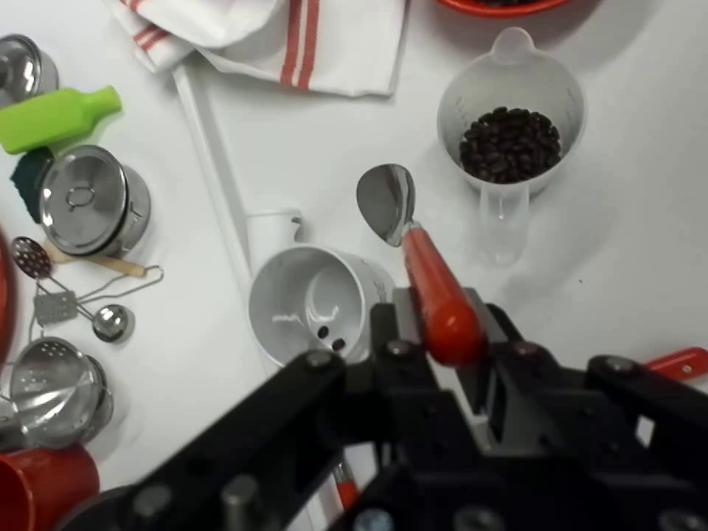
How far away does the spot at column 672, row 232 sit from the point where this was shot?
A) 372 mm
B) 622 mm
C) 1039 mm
A) 372 mm

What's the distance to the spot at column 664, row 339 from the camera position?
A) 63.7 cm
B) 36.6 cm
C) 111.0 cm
B) 36.6 cm

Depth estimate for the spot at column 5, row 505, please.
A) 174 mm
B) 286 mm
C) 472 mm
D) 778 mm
C) 472 mm

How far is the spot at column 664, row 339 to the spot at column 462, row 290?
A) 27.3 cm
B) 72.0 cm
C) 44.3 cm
A) 27.3 cm

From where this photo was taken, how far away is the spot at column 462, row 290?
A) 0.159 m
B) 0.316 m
A) 0.159 m

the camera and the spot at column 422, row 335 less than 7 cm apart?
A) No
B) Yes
A) No

